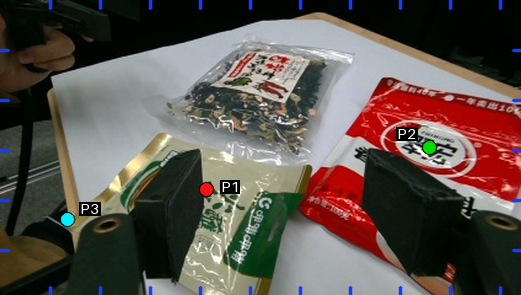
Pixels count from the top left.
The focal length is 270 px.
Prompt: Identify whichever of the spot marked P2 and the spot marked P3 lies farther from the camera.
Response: spot marked P3

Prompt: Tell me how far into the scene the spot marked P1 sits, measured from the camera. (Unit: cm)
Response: 24.4

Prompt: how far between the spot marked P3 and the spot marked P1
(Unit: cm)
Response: 22.5

